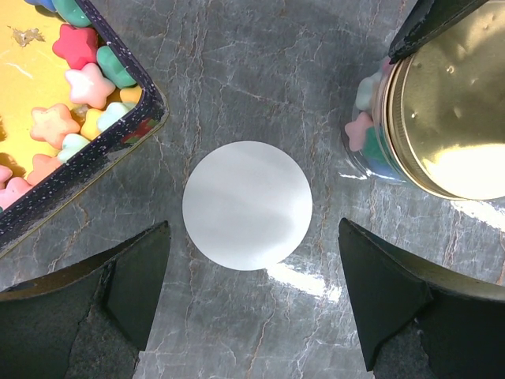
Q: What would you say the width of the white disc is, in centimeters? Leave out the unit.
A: 8.1
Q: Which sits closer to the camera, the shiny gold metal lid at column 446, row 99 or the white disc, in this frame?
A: shiny gold metal lid
